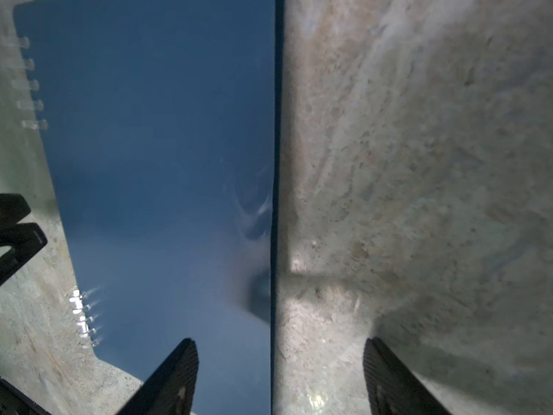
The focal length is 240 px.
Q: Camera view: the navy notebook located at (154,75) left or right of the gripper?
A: Left, I think.
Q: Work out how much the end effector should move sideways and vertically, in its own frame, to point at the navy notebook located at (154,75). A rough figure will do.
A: The gripper should go 5 cm to the left and 9 cm up.
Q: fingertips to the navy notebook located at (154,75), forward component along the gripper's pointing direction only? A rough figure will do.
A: 6 cm in the pointing direction.
